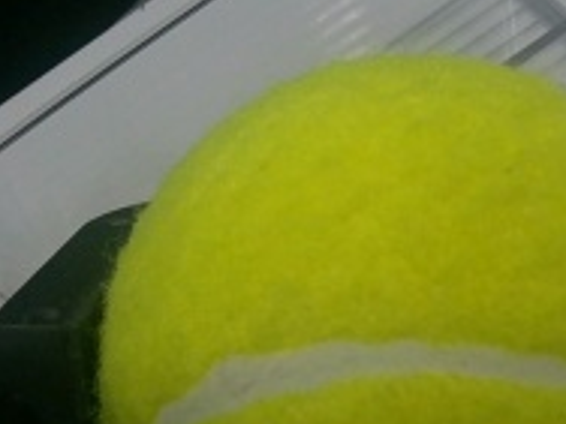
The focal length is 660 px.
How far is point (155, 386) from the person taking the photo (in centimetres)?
6.3

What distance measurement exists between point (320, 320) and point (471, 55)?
242 millimetres

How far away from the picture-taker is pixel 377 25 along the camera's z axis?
0.977 ft

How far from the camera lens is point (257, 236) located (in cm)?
6.1

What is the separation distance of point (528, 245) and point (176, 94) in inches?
8.95

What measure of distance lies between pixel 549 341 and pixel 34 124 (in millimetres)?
221

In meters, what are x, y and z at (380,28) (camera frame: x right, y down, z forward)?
(0.045, -0.082, 0.297)

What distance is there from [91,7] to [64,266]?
4.493 ft

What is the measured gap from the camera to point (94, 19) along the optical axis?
1.366 metres

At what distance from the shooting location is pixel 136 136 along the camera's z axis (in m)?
0.276

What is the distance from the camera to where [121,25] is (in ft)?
1.209

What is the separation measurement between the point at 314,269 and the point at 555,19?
0.824 feet

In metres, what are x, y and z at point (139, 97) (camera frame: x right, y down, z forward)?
(-0.054, -0.043, 0.259)

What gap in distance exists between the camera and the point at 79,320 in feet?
0.242

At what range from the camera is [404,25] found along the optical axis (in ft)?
0.963

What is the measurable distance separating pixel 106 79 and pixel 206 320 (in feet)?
0.648

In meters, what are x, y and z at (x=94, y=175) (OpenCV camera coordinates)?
(-0.076, -0.014, 0.279)

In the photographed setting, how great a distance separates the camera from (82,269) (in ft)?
0.276
